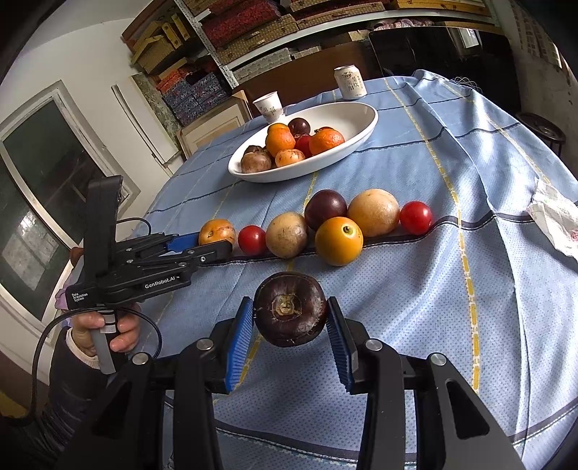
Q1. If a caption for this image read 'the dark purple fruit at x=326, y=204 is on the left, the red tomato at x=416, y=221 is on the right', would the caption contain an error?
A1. no

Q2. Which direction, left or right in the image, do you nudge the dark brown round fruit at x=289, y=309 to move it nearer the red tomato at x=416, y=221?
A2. right

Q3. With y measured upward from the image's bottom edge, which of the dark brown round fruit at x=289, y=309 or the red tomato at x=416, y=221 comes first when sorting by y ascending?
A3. the dark brown round fruit

